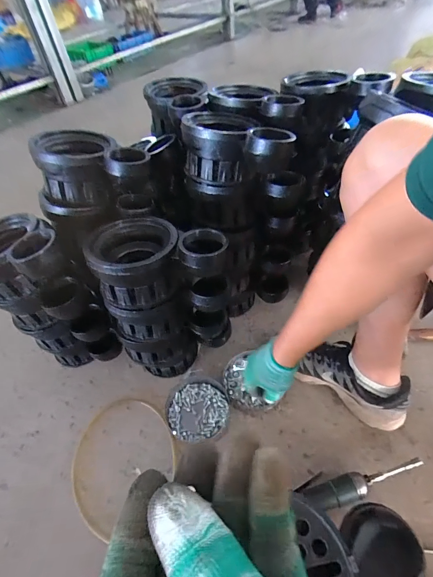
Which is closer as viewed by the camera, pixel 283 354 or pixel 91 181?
pixel 283 354

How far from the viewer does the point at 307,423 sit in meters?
0.62

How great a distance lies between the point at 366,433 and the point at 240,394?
254mm

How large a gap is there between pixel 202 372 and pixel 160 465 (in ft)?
0.67

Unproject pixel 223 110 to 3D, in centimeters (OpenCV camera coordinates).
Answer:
(1.3, -33.9, 58.3)

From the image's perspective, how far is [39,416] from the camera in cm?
66.8

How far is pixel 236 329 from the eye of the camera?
0.76 meters

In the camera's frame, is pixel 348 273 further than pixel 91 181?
No

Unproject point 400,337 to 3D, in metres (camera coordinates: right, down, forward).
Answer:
(0.307, 0.081, 0.511)

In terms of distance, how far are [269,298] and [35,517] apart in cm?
62.6

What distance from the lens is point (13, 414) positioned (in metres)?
0.67

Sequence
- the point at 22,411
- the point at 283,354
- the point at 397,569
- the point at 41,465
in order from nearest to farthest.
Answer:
the point at 397,569, the point at 283,354, the point at 41,465, the point at 22,411

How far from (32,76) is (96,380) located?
2285mm

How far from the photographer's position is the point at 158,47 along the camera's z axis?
2.26m

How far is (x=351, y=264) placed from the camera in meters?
0.34

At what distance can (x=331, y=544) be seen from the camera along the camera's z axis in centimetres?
26.4

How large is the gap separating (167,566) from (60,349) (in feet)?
2.10

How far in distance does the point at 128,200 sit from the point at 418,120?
46.6 centimetres

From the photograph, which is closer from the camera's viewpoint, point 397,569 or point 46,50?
point 397,569

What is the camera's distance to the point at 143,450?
2.000ft

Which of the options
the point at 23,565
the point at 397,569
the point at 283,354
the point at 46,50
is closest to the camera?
the point at 397,569

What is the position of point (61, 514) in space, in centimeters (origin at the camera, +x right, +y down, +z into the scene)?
(-28.7, 41.9, 56.6)

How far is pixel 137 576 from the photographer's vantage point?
0.12 meters
